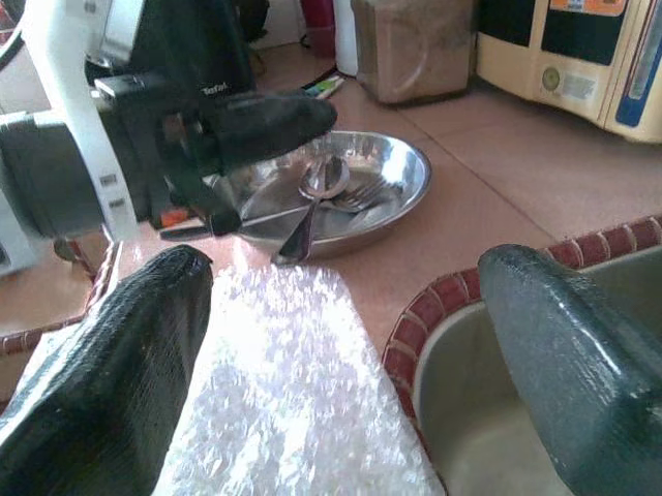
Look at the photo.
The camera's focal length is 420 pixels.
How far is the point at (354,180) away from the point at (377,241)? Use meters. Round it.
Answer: ~0.08 m
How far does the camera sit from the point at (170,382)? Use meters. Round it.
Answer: It's roughly 0.07 m from the lens.
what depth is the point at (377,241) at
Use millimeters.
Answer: Roughly 282 mm.
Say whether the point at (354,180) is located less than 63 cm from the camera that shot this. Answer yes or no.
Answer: yes
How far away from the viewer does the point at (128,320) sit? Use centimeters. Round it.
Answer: Approximately 6 cm.
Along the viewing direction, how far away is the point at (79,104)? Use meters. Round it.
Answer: Around 0.15 m.
